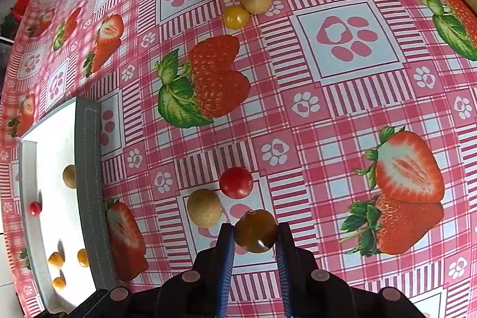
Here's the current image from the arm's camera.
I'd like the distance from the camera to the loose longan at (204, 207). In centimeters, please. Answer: 15.7 cm
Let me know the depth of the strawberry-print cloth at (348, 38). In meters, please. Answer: 0.151 m
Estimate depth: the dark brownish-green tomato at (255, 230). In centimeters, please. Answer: 11.3 cm
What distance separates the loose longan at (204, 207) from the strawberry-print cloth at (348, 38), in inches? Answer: 6.4 in
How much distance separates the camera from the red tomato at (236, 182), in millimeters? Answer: 155 mm
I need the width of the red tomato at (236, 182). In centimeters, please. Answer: 2.3 cm
